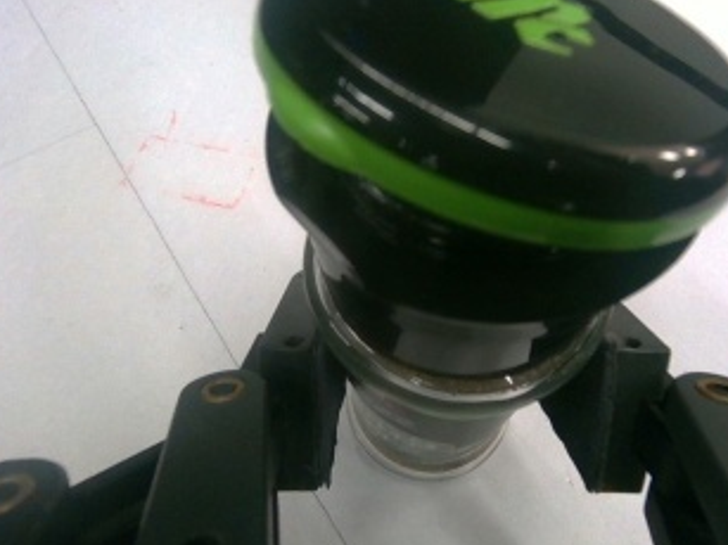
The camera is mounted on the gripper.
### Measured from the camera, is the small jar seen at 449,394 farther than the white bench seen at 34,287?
No.

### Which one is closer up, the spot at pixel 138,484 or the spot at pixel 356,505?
spot at pixel 138,484

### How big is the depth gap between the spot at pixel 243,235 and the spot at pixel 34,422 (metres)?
0.025

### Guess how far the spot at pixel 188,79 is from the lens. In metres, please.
0.202

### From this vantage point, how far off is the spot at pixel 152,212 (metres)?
0.173

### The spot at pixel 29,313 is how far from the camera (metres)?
0.157

